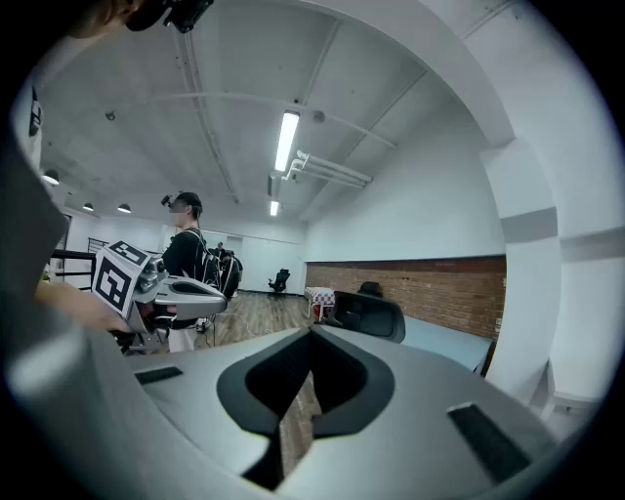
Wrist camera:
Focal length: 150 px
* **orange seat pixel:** Not in the image.
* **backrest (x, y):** (373, 314)
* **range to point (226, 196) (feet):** 15.2
